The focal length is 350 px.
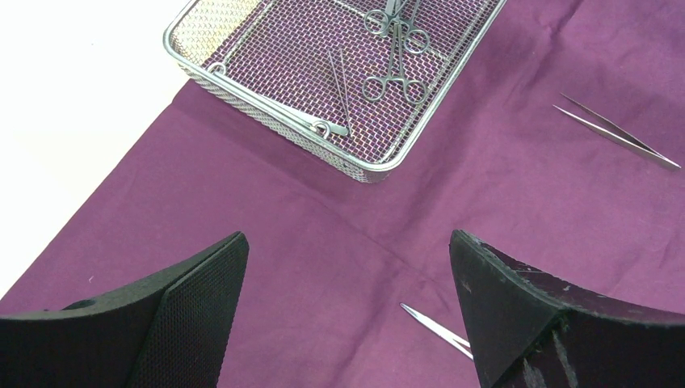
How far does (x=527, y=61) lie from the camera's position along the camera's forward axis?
1.248ft

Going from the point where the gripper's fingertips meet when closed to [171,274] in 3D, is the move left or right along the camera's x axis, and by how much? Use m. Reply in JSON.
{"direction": "left", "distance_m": 0.049}

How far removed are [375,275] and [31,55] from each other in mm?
455

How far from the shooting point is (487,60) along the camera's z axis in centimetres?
38.2

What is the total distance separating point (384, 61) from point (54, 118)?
364 mm

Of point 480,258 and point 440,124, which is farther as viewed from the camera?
point 440,124

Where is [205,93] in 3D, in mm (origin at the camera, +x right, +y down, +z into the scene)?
(-155, -109, 377)

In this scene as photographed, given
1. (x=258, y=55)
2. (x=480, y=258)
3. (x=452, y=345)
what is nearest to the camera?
(x=480, y=258)

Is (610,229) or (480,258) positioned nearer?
(480,258)

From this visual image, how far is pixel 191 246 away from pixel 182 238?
1.2cm

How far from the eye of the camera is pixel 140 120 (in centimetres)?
37.1

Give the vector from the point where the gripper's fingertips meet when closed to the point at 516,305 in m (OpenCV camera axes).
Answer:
(0.043, 0.009, -0.060)

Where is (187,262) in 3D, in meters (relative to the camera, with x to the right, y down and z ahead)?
(-0.049, 0.021, 0.106)

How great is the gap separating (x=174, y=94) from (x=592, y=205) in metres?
0.45

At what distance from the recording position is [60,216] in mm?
345

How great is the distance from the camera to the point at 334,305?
1.048 ft

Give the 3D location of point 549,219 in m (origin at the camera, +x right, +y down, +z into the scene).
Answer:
(0.196, 0.025, 0.337)

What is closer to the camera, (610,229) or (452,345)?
(452,345)

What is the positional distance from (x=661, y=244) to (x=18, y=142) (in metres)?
0.66

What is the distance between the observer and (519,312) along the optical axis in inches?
3.45

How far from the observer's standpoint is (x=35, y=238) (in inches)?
13.38

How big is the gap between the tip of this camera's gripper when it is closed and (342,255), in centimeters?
18.6

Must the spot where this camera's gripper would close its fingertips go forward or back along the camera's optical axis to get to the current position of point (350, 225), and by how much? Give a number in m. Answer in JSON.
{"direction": "forward", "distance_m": 0.189}

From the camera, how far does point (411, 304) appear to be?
0.32 meters

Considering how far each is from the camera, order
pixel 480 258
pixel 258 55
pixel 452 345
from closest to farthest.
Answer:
pixel 480 258, pixel 452 345, pixel 258 55

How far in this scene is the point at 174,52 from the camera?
0.31 metres

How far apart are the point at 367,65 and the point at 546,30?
207mm
